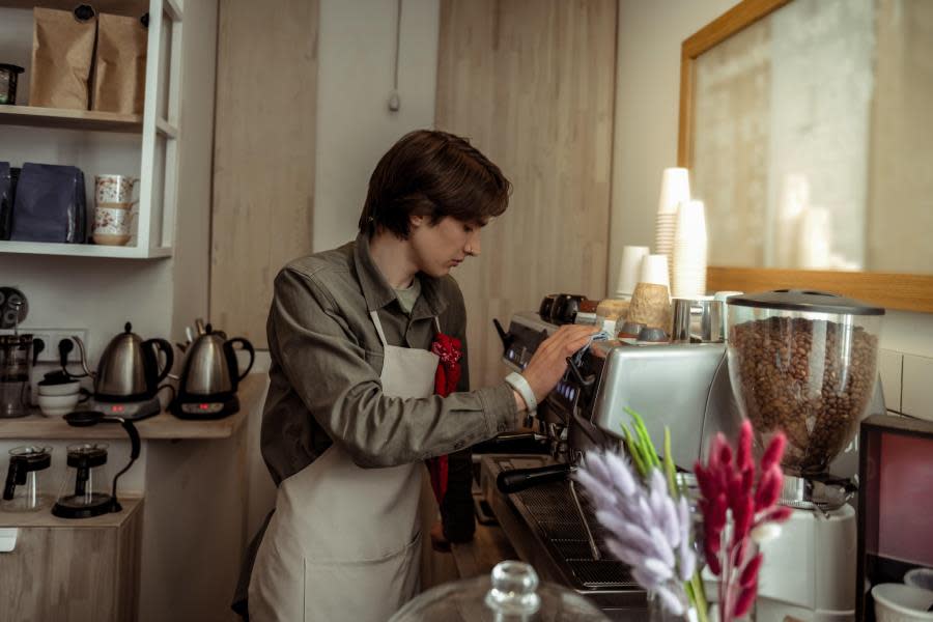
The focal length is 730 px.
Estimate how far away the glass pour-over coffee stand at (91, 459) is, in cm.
184.9
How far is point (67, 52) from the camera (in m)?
1.930
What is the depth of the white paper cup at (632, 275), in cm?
174.1
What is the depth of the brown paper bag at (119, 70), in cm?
198.3
